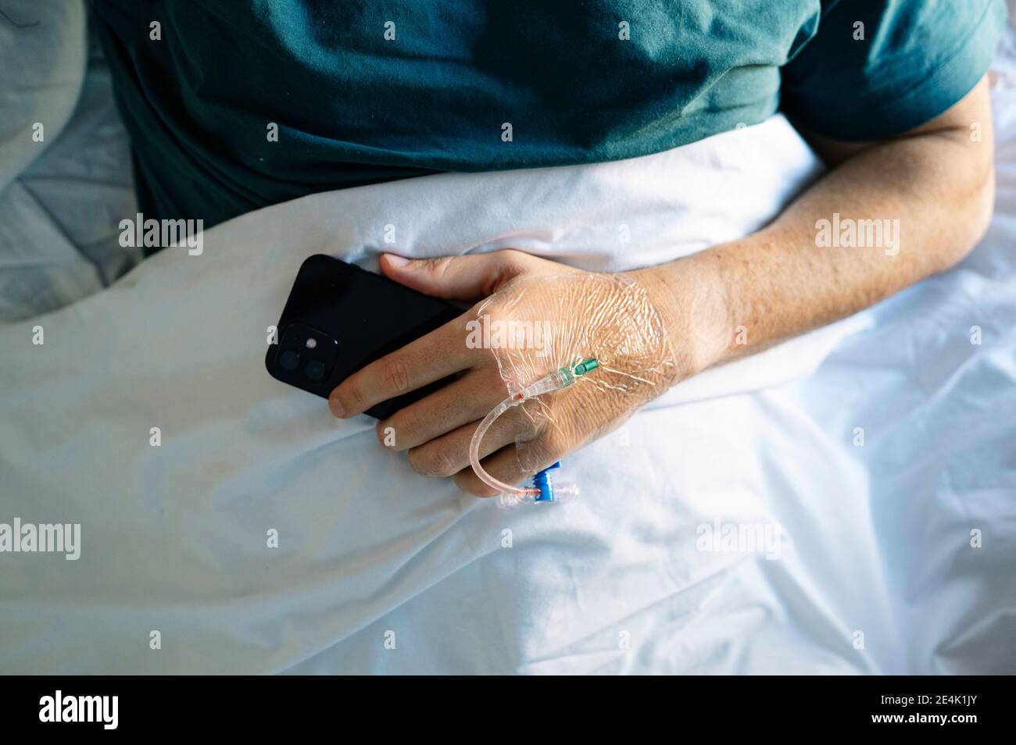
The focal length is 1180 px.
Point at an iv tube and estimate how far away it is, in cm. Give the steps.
Location: (516, 400)
Edge pixels: (480, 479), (590, 358)
Size in the image = sqrt((590 - 480)**2 + (479 - 358)**2) = 164 px
Physical size ~ 8.6 cm
Depth = focal length * physical size / size in the image = 1180 * 8.6 / 164 = 61.9 cm
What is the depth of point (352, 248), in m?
0.623
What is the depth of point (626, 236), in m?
0.652
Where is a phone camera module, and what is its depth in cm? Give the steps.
Location: (307, 353)
Edge pixels: (287, 327), (327, 379)
Size in the image = sqrt((327 - 287)**2 + (379 - 327)**2) = 66 px
Physical size ~ 3.5 cm
Depth = focal length * physical size / size in the image = 1180 * 3.5 / 66 = 62.6 cm
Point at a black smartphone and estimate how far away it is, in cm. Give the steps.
Location: (349, 327)
Edge pixels: (268, 347), (461, 311)
Size in the image = sqrt((461 - 268)**2 + (347 - 311)**2) = 196 px
Physical size ~ 10.3 cm
Depth = focal length * physical size / size in the image = 1180 * 10.3 / 196 = 62.0 cm
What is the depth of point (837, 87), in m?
0.701
